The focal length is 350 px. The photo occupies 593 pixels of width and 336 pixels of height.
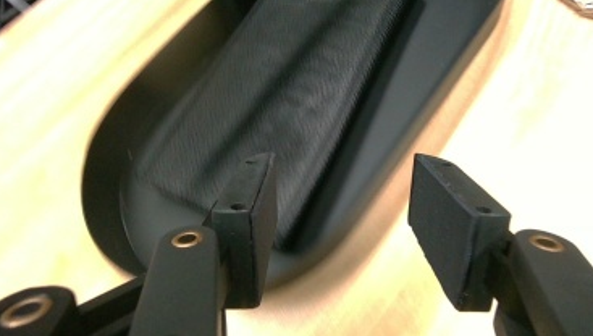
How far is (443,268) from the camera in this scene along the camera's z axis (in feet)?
0.276

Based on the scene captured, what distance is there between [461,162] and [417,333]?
0.275 ft

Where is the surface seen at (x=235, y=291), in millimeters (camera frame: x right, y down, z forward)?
(-14, 28, 79)

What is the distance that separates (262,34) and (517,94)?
0.483 ft

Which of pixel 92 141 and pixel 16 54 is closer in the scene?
pixel 92 141

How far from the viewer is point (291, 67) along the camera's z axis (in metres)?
0.193

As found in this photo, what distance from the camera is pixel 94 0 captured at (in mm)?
313

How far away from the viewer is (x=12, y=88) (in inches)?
11.06

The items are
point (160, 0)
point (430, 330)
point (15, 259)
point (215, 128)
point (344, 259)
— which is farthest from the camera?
point (160, 0)

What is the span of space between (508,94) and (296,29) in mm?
123

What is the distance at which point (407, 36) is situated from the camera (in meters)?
0.213

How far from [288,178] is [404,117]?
0.244 feet

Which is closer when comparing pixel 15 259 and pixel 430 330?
pixel 430 330

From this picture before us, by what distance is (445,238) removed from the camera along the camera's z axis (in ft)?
0.271

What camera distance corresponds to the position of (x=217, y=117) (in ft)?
0.625

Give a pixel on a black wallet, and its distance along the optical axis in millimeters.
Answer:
[291,89], 187 millimeters

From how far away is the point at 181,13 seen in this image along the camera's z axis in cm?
27.7

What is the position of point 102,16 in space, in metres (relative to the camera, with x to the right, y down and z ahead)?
(-0.164, -0.128, 0.298)
